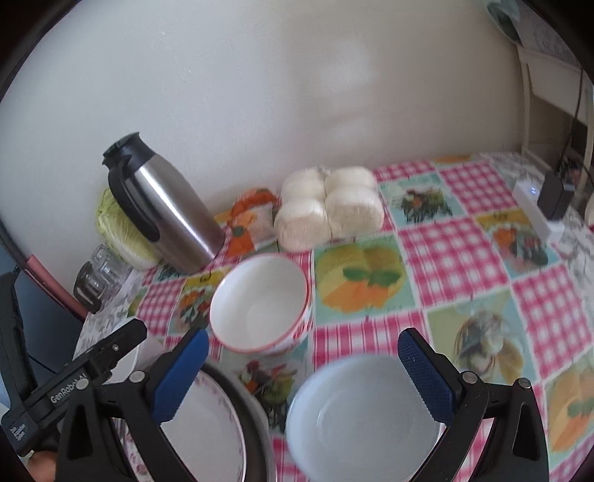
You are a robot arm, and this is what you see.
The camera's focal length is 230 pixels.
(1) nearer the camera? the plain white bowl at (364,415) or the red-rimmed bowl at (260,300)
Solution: The plain white bowl is closer to the camera.
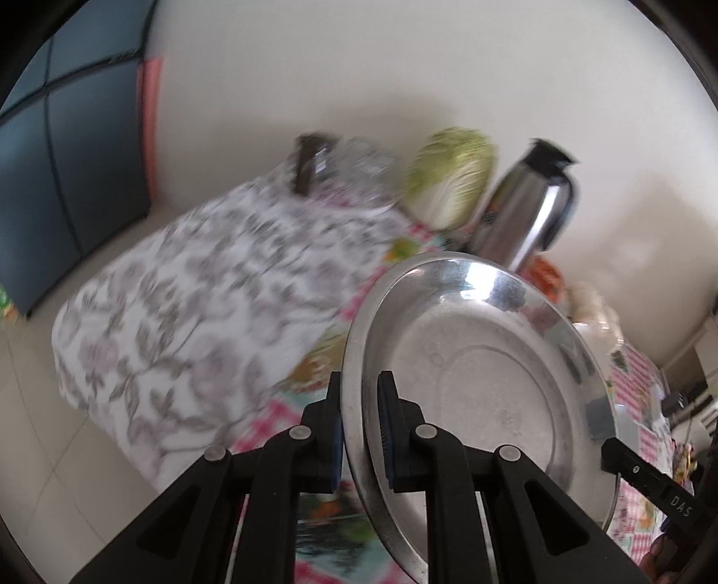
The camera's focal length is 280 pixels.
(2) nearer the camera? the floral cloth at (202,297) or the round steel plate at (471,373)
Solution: The round steel plate is closer to the camera.
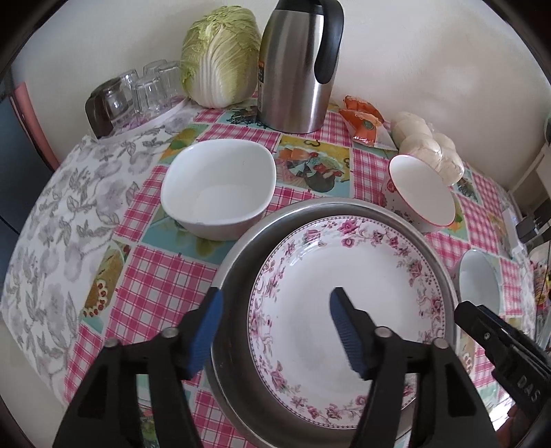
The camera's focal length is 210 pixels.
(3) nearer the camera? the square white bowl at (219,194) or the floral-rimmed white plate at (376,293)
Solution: The floral-rimmed white plate is closer to the camera.
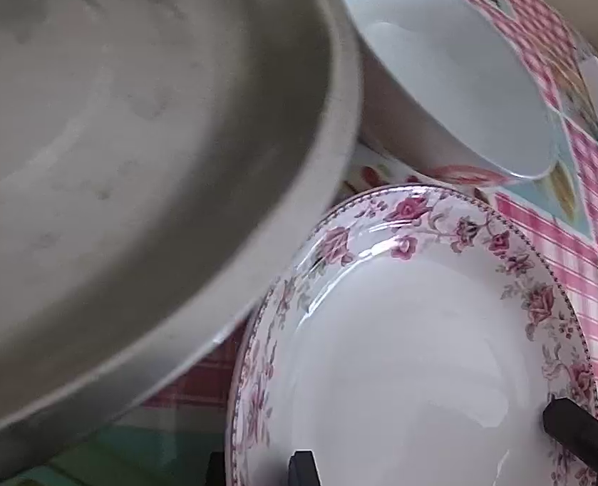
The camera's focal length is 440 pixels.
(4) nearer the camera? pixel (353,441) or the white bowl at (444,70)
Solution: Pixel (353,441) is closer to the camera.
